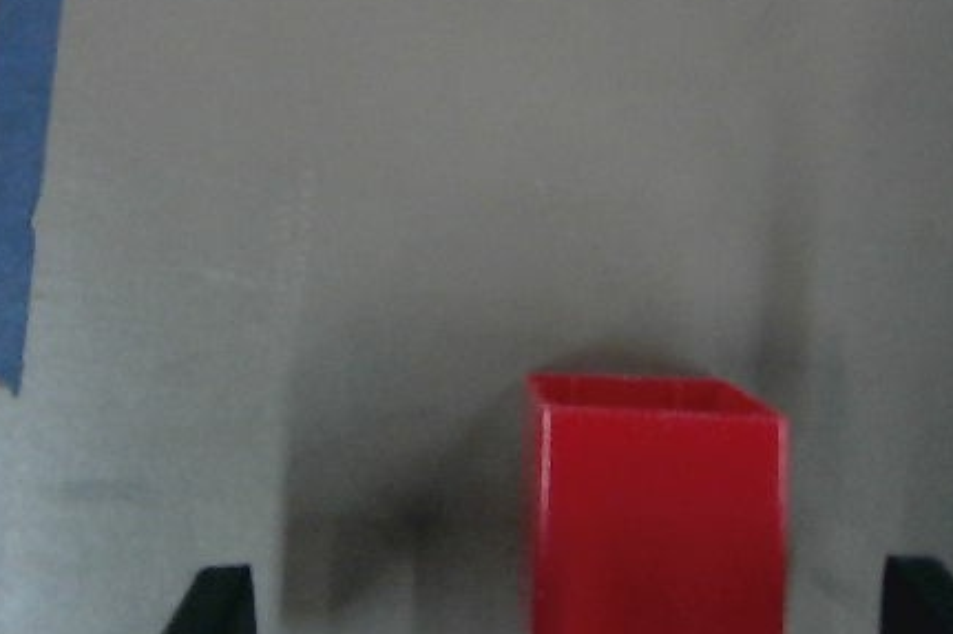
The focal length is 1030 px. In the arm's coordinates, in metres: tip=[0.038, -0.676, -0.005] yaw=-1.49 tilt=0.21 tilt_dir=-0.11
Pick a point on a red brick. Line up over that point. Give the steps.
Red brick: at (662, 566)
Spot straight below the gripper: (562, 584)
Error right in the picture ≈ 0.009 m
Error up in the picture ≈ 0.010 m
Picture right, in the arm's axes = (cos(yaw), sin(yaw)) = (cos(-1.49), sin(-1.49)) = (0.081, -0.997)
Picture up, in the arm's axes = (-sin(yaw), cos(yaw)) = (0.997, 0.081)
Move = error right × picture right + error up × picture up = 0.009 × (0.081, -0.997) + 0.010 × (0.997, 0.081) = (0.011, -0.008) m
New position = tip + move = (0.038, -0.676) + (0.011, -0.008) = (0.049, -0.684) m
Length of the move = √(0.011² + (-0.008)²) = 0.014 m
Already lined up (within 0.02 m)? 0.014 < 0.02, so yes
